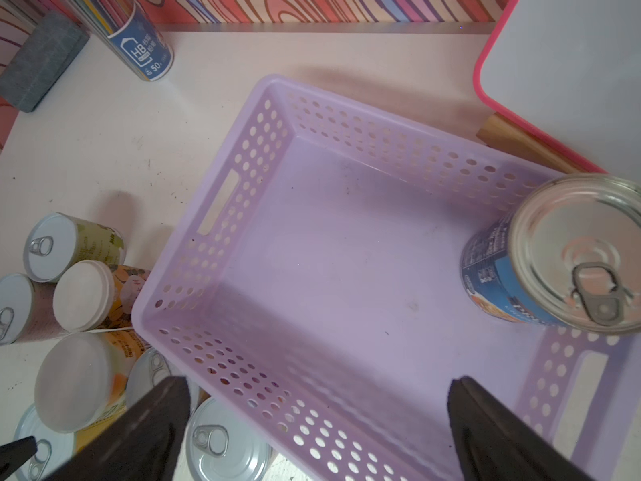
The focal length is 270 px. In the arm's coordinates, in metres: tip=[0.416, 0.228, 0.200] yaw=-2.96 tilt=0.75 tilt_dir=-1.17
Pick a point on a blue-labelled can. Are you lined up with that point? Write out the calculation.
Blue-labelled can: pixel (593, 253)
Spot straight below the gripper: (360, 344)
Offset right in the picture ≈ 0.142 m
Offset up in the picture ≈ 0.058 m
Picture right, in the arm's axes = (cos(yaw), sin(yaw)) = (cos(-2.96), sin(-2.96)) = (-0.984, -0.181)
Picture up, in the arm's axes = (-sin(yaw), cos(yaw)) = (0.181, -0.984)
Move = offset right × picture right + offset up × picture up = 0.142 × (-0.984, -0.181) + 0.058 × (0.181, -0.984) = (-0.129, -0.083) m
Target = tip + move = (0.416, 0.228) + (-0.129, -0.083) = (0.287, 0.145) m
Length of the move = √((-0.129)² + (-0.083)²) = 0.153 m
Lined up (within 0.02 m)? 0.153 ≥ 0.02, so no
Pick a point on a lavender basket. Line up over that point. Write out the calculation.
Lavender basket: pixel (327, 271)
Spot straight below the gripper: (360, 344)
Offset right in the picture ≈ -0.035 m
Offset up in the picture ≈ 0.069 m
Picture right, in the arm's axes = (cos(yaw), sin(yaw)) = (cos(-2.96), sin(-2.96)) = (-0.984, -0.181)
Picture up, in the arm's axes = (-sin(yaw), cos(yaw)) = (0.181, -0.984)
Move = offset right × picture right + offset up × picture up = -0.035 × (-0.984, -0.181) + 0.069 × (0.181, -0.984) = (0.047, -0.062) m
Target = tip + move = (0.416, 0.228) + (0.047, -0.062) = (0.463, 0.166) m
Length of the move = √(0.047² + (-0.062)²) = 0.078 m
Lined up before moving (within 0.02 m)? 0.078 ≥ 0.02, so no
